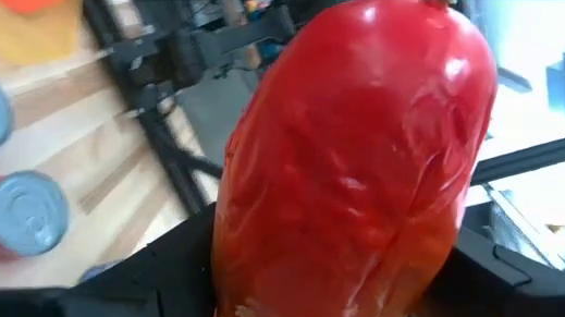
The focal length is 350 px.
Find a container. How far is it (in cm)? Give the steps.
Location: (15, 223)
Opposite edges: (10, 174), (22, 256)
Size in the image = √((22 − 10)² + (256 − 174)²) = 83 px
Actual size ≈ 8.1 cm
Depth = focal length × actual size / size in the image = 350 × 8.1 / 83 = 34.2 cm
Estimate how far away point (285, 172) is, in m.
0.067
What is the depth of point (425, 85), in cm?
6.4
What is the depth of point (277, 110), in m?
0.068
